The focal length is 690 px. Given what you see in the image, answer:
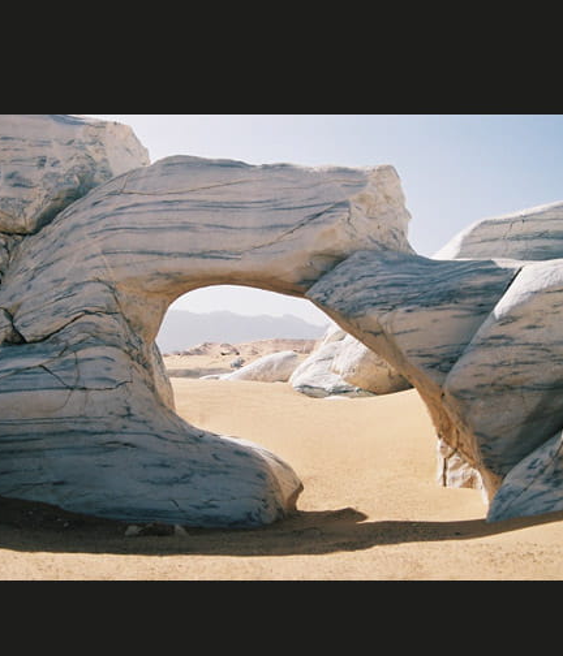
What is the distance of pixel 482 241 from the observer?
12292 mm

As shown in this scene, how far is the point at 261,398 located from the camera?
1275cm

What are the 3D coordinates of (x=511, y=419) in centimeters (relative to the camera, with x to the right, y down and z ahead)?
(182, 73, 543)

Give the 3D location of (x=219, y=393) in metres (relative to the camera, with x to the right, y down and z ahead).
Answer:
(-1.16, 1.23, 12.79)

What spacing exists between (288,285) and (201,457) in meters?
1.83

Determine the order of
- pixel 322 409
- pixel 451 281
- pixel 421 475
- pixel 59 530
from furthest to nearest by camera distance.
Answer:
1. pixel 322 409
2. pixel 421 475
3. pixel 451 281
4. pixel 59 530

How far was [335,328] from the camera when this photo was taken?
17.2 metres

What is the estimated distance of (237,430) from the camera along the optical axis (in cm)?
1085

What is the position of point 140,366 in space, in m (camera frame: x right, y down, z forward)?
(-1.36, 0.37, 6.54)

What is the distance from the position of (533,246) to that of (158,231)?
7.55m

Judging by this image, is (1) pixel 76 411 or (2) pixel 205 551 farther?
(1) pixel 76 411

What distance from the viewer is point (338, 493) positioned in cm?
771

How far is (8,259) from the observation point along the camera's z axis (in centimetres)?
696

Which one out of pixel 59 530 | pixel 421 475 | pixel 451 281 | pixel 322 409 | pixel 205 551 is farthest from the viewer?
pixel 322 409

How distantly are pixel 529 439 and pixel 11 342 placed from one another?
4711 millimetres

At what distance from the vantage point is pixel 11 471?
5.86 m

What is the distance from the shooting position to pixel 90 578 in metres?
3.23

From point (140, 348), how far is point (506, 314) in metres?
3.38

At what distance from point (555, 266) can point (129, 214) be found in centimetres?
387

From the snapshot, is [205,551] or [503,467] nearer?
[205,551]

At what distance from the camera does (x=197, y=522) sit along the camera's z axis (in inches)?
221

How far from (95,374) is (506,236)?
27.5 feet

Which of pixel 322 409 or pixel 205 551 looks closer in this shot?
pixel 205 551
